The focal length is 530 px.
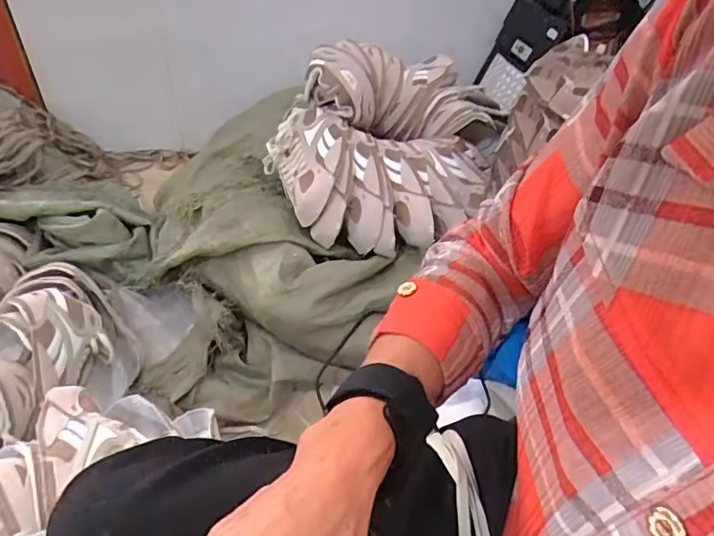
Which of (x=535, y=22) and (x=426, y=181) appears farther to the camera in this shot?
(x=535, y=22)

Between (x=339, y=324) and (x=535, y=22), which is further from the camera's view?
(x=535, y=22)

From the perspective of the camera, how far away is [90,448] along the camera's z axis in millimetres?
542

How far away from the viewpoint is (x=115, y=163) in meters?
1.335

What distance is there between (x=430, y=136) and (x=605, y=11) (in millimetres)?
523

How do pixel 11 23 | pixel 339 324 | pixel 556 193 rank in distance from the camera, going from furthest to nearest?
1. pixel 11 23
2. pixel 339 324
3. pixel 556 193

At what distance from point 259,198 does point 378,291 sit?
0.913 ft

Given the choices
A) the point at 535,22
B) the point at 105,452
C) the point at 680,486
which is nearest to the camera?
the point at 680,486

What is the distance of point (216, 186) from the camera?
99.7cm

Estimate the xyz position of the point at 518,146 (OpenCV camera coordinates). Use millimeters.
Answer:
(253, -191, 826)

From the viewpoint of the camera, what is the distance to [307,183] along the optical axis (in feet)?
2.726

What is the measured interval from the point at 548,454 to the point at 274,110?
114.0 cm

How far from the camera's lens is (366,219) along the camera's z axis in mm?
838

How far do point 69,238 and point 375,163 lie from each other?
1.823ft

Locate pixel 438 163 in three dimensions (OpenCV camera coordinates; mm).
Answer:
(143, -182, 917)

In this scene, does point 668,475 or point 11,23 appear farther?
point 11,23

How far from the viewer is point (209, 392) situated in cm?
84.5

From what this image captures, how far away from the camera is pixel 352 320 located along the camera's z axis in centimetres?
80.7

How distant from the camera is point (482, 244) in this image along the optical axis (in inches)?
13.93

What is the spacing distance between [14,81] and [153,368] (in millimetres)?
832

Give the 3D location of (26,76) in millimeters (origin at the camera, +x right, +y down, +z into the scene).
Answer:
(-752, -436, 1198)

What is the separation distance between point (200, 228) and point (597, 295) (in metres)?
0.774

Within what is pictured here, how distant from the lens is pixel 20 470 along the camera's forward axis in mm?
535
